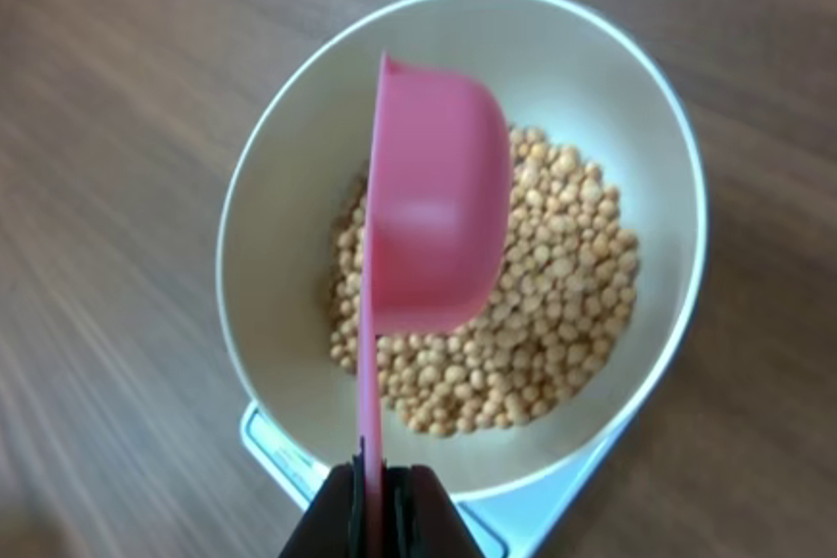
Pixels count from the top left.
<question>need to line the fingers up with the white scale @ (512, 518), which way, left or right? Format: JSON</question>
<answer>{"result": "right"}</answer>
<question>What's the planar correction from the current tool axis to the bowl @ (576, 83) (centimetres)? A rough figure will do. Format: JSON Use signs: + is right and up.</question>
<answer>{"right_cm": 6, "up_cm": 4}</answer>
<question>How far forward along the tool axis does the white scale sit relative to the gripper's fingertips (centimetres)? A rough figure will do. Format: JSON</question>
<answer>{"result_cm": 11}</answer>
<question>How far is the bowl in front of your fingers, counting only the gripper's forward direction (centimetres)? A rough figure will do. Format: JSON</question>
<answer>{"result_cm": 15}</answer>
